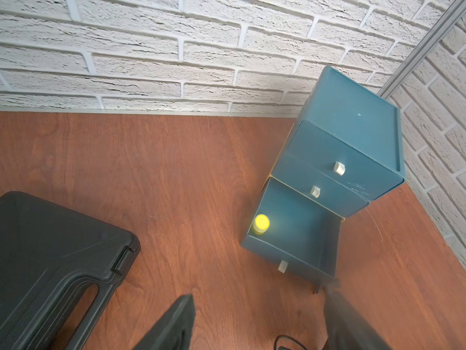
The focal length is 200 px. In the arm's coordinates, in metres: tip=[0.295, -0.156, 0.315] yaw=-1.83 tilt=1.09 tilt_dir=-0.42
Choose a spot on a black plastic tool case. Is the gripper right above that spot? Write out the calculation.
Black plastic tool case: pixel (40, 264)
Where the gripper would land: (206, 320)
Offset right in the picture ≈ -0.224 m
Offset up in the picture ≈ 0.053 m
Picture right, in the arm's axes = (cos(yaw), sin(yaw)) = (cos(-1.83), sin(-1.83)) = (-0.256, -0.967)
Picture up, in the arm's axes = (-sin(yaw), cos(yaw)) = (0.967, -0.256)
Move = offset right × picture right + offset up × picture up = -0.224 × (-0.256, -0.967) + 0.053 × (0.967, -0.256) = (0.109, 0.203) m
New position = tip + move = (0.295, -0.156) + (0.109, 0.203) = (0.404, 0.047) m
Length of the move = √(0.109² + 0.203²) = 0.230 m
Lined up (within 0.02 m)? 0.230 ≥ 0.02, so no
